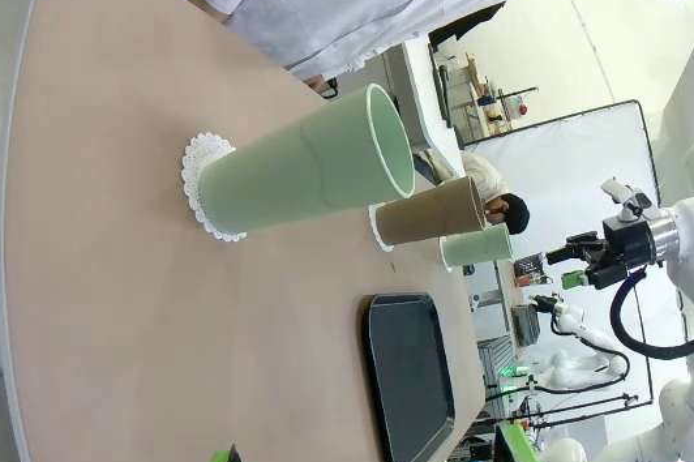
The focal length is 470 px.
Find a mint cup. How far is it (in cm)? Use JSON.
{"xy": [345, 158], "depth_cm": 30.6}
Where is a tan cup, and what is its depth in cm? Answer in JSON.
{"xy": [449, 209], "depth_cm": 68.2}
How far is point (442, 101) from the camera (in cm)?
169.7
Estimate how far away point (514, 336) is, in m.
2.515
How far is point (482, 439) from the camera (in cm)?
254.6
